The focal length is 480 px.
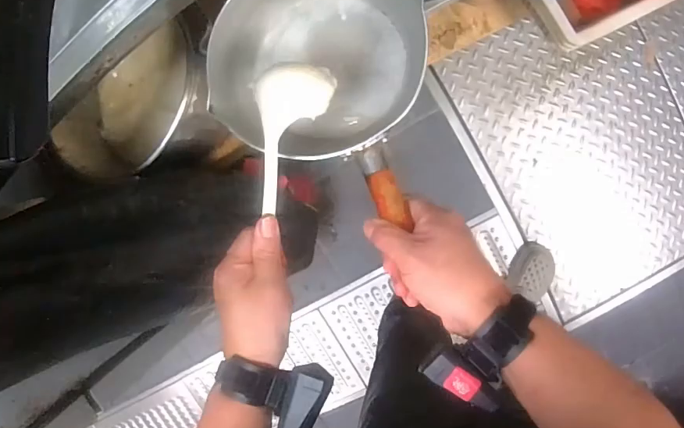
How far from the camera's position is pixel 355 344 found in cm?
133.2

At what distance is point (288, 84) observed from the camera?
1.182 ft

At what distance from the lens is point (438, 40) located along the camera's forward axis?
1006 millimetres

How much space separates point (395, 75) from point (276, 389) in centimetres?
32.1

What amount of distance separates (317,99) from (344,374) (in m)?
1.154

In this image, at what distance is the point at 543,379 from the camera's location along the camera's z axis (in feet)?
1.028

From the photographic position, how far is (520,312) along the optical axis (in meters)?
0.331

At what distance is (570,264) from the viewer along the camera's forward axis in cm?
120.3

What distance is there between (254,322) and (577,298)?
110.8 cm

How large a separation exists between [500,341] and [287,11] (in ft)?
1.284

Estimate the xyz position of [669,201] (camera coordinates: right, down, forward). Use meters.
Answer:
(0.895, -0.056, 1.102)

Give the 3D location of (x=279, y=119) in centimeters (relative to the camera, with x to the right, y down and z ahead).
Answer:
(-4.8, -7.4, 36.5)

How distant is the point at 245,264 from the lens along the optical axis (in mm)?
393

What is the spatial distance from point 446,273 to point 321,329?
3.534 feet

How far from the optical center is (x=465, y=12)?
0.976m

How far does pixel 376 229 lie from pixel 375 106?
0.484 ft

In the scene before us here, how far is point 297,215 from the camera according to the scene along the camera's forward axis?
3.529 ft

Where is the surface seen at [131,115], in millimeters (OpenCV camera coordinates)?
(-331, -160, 695)
